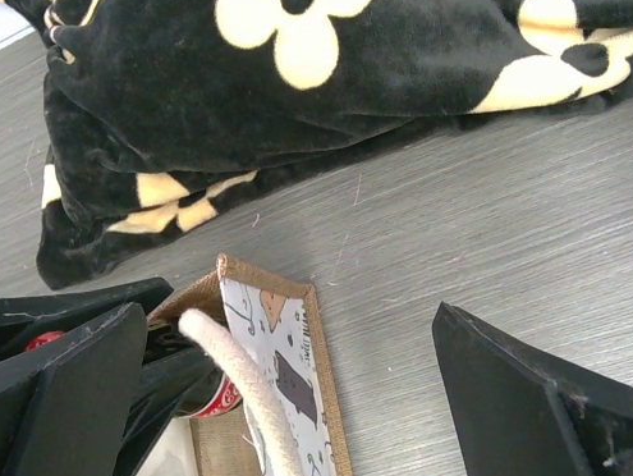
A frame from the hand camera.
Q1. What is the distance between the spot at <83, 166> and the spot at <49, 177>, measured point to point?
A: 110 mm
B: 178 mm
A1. A

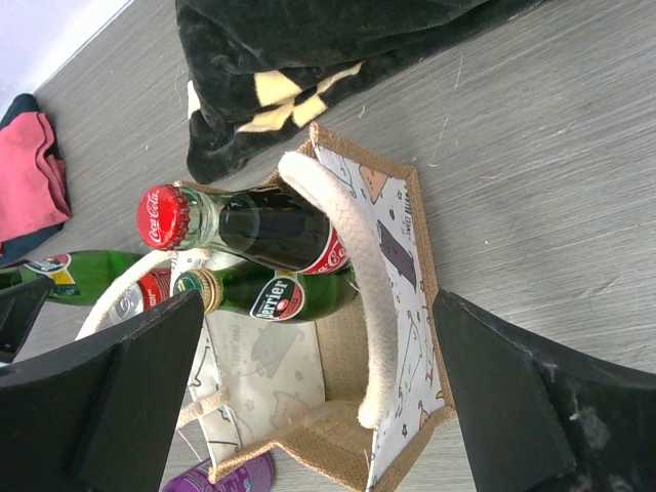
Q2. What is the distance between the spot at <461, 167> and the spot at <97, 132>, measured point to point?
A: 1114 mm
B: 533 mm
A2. B

